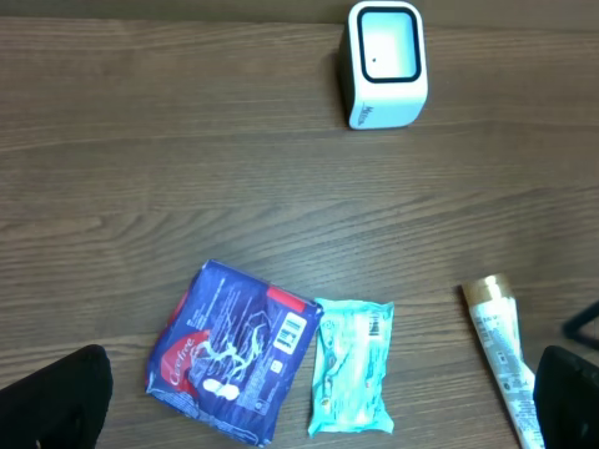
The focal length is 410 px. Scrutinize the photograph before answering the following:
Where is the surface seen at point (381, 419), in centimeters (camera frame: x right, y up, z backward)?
(7.7, -18.4, -37.7)

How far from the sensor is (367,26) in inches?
17.42

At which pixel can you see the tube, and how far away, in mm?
(502,356), 405 mm

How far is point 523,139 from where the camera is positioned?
53.3cm

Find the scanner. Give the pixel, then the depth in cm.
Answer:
(387,65), 44.8 cm

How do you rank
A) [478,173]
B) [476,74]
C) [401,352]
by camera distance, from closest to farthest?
[401,352]
[478,173]
[476,74]

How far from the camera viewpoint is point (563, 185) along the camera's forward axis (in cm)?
52.0

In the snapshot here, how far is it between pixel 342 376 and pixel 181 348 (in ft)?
0.498

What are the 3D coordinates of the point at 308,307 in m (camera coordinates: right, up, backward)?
(0.009, -0.076, -0.370)

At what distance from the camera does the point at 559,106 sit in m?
0.560

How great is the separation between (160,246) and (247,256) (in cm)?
9.0

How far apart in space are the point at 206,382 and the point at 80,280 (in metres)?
0.173

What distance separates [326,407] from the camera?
1.245ft

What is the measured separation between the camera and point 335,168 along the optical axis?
1.573 feet

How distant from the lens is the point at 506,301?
41.0cm

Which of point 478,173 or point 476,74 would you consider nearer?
point 478,173

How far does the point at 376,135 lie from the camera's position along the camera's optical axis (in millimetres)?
501

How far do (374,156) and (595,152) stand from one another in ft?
1.073

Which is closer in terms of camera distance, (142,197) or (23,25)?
(142,197)
